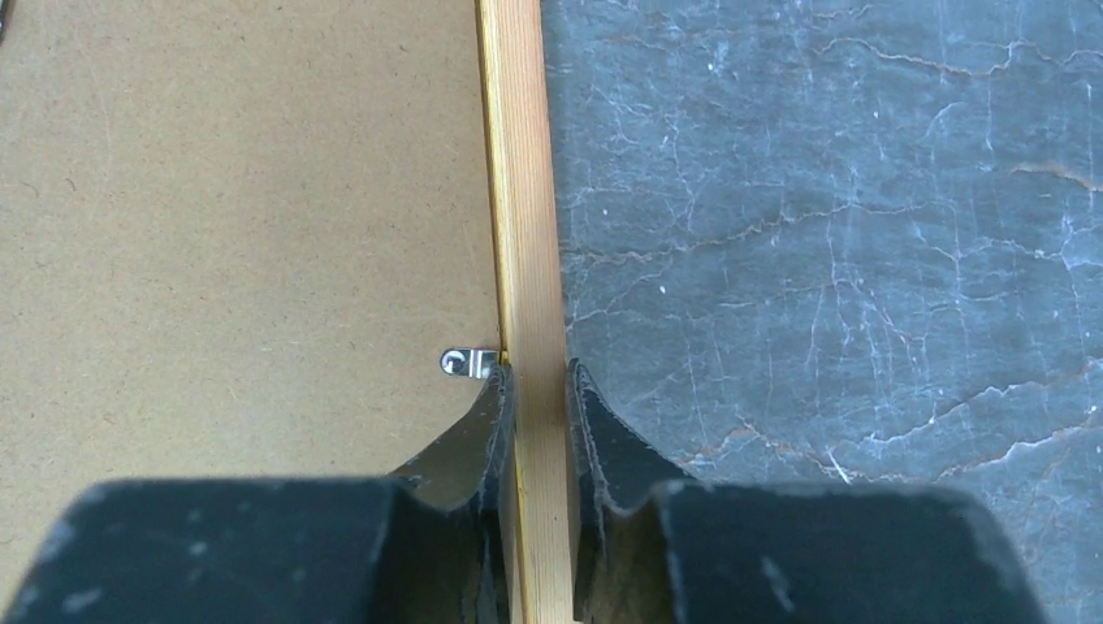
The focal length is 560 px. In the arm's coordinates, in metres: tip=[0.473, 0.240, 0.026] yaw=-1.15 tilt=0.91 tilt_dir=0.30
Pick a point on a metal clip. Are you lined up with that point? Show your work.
Metal clip: at (465, 363)
Going straight down, the gripper lands at: (540, 375)
Error right in the image ≈ -0.020 m
Error up in the image ≈ 0.004 m
Image right, in the arm's axes = (cos(yaw), sin(yaw)) = (cos(-1.15), sin(-1.15)) = (0.408, -0.913)
Image up, in the arm's axes = (-sin(yaw), cos(yaw)) = (0.913, 0.408)
Move = error right · image right + error up · image up = -0.020 · (0.408, -0.913) + 0.004 · (0.913, 0.408) = (-0.005, 0.020) m
New position = tip + move = (0.473, 0.240) + (-0.005, 0.020) = (0.468, 0.260) m
Distance to move = √((-0.005)² + 0.020²) = 0.021 m
Lined up (within 0.02 m)? 0.021 ≥ 0.02, so no
